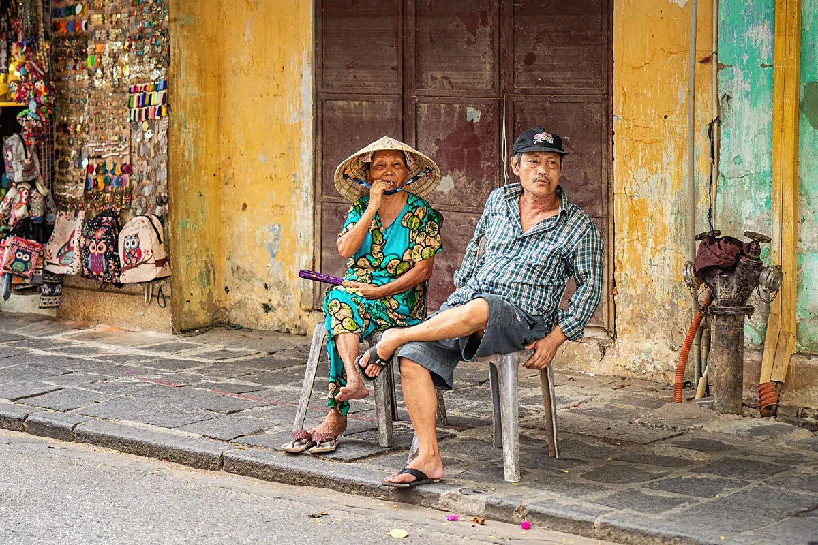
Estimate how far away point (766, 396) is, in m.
10.013
